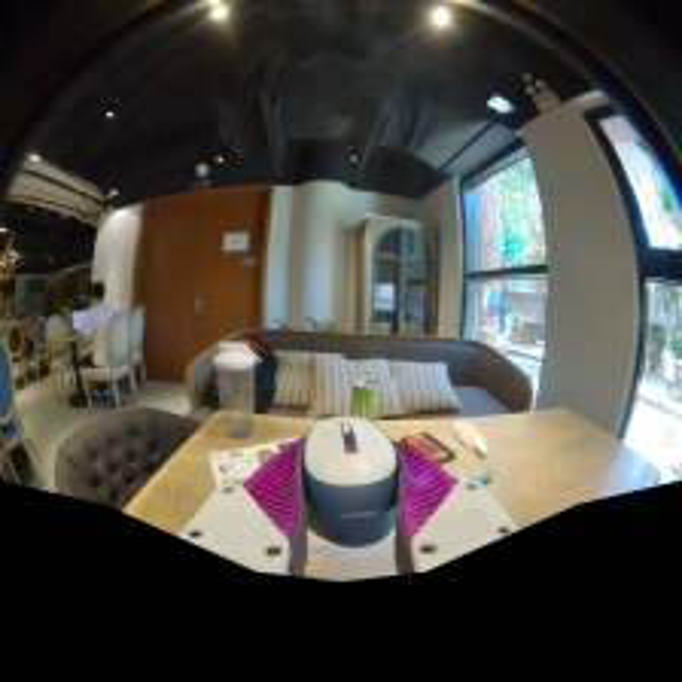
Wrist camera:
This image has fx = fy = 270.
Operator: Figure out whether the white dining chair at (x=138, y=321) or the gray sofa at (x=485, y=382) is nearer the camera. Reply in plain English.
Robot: That would be the gray sofa.
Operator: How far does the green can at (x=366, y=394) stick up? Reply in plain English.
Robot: It's 6.0 inches tall.
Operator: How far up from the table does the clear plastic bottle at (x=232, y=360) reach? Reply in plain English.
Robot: I'd say 8.3 inches.
